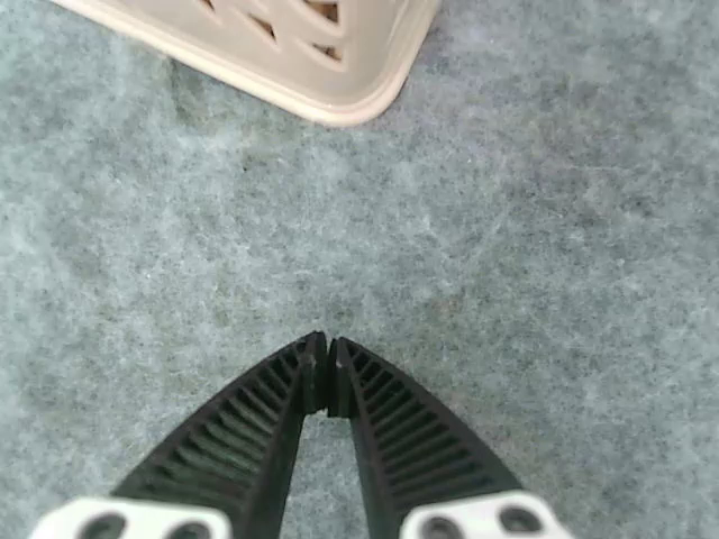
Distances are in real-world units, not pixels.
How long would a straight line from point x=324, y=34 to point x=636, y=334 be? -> 11.1 cm
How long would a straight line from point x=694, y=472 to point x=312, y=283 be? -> 11.4 cm
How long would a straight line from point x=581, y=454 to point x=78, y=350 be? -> 13.7 cm
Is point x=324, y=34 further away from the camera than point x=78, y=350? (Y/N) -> N
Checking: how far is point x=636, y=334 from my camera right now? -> 13.9 cm
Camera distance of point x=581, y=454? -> 13.5 cm
